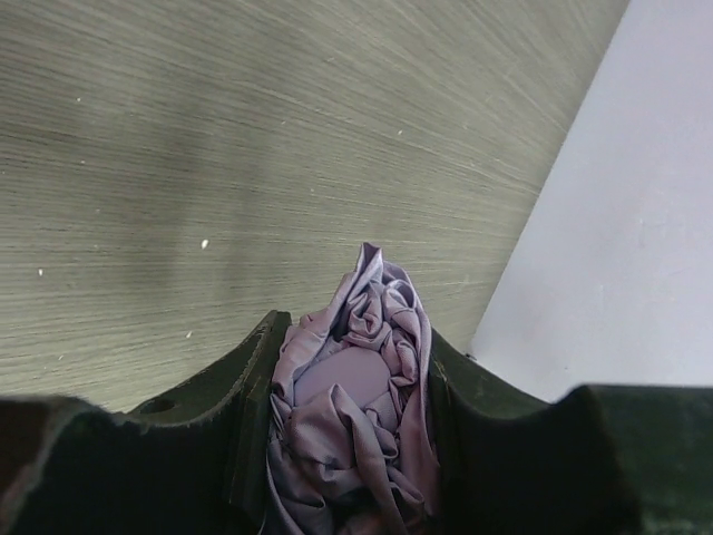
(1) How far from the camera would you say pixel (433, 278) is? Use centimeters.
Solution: 49.4 centimeters, roughly.
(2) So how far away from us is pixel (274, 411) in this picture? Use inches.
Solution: About 3.8 inches.
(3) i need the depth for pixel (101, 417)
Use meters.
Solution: 0.037 meters.
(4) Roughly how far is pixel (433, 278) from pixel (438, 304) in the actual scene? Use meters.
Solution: They're about 0.057 meters apart.
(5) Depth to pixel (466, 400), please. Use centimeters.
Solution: Maybe 7.5 centimeters.
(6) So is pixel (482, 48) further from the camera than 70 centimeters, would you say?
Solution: no
